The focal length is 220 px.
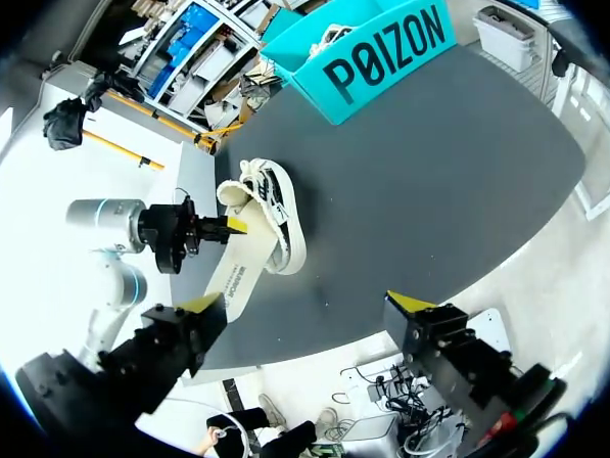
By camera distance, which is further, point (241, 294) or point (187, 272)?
point (187, 272)

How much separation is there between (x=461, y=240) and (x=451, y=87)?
29.5 cm

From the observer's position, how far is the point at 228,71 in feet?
6.565

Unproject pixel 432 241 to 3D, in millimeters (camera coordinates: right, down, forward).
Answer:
(177, 19, 261)

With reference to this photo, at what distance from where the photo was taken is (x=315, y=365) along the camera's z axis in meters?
1.088

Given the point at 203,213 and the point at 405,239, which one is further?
the point at 203,213

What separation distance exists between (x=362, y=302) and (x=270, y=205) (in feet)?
0.697

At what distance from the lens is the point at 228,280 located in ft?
1.015

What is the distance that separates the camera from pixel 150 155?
1680 mm

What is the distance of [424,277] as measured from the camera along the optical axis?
10.11 inches

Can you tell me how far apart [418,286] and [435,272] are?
3.1cm

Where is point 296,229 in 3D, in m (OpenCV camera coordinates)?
(-0.014, 0.001, 0.376)

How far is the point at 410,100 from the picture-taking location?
32.0cm

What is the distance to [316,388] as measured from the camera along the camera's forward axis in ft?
3.425

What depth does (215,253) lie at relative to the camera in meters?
0.544

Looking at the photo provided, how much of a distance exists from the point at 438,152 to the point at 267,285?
39.1 cm

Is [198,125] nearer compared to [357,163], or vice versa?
[357,163]

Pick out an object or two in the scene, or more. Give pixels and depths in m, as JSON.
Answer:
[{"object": "shoe", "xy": [275, 208], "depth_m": 0.361}, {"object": "insole", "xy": [234, 274], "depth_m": 0.315}, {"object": "shoebox", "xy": [386, 49], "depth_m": 0.271}]
